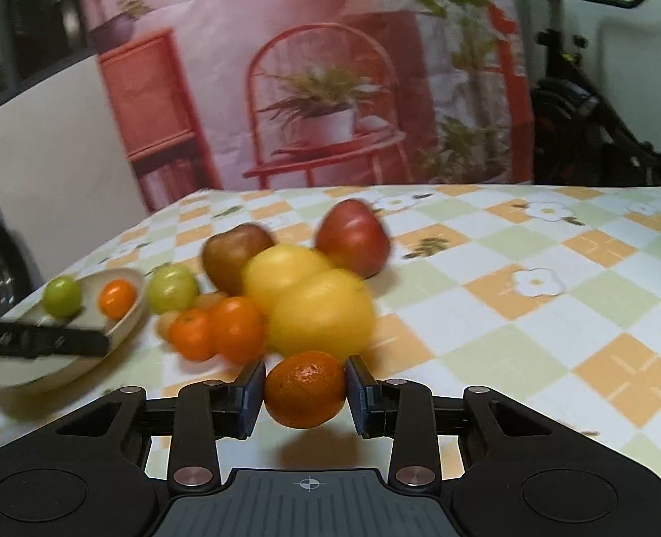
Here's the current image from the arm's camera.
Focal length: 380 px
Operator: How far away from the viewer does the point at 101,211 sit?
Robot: around 112.9 cm
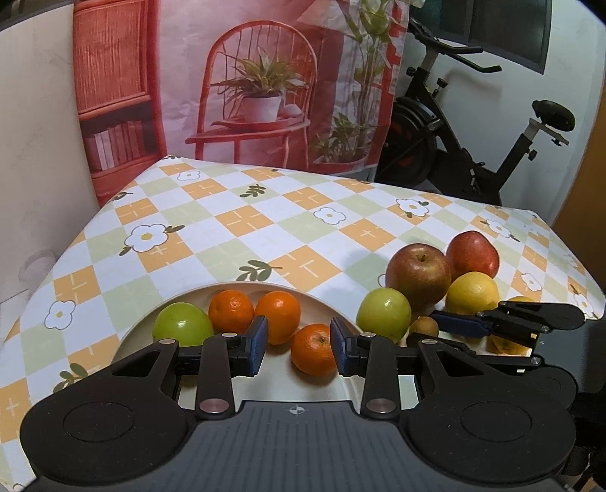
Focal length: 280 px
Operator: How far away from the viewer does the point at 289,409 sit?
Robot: around 6.0 cm
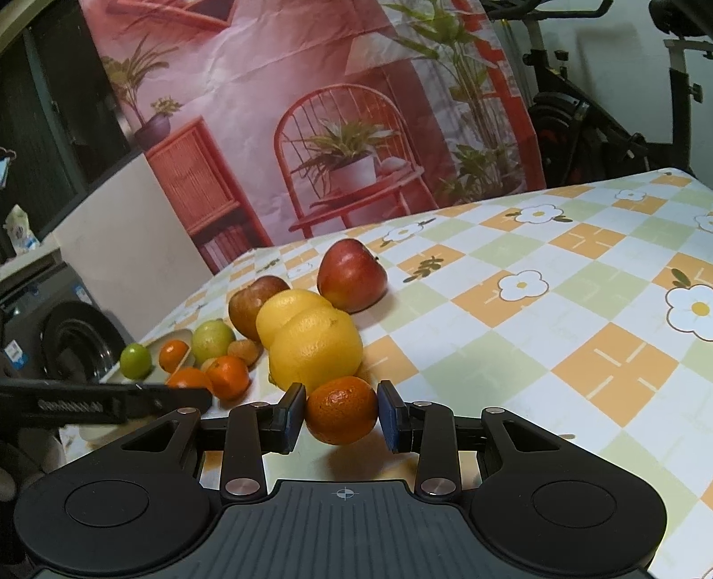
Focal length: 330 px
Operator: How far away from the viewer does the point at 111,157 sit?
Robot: around 109.3 cm
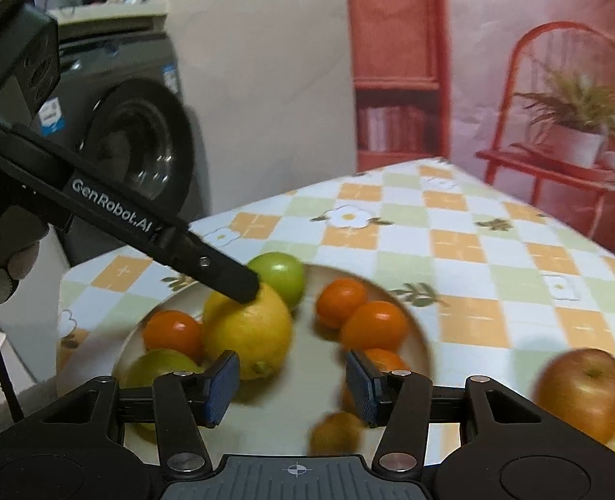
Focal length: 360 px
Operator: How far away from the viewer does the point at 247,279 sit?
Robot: around 18.6 cm
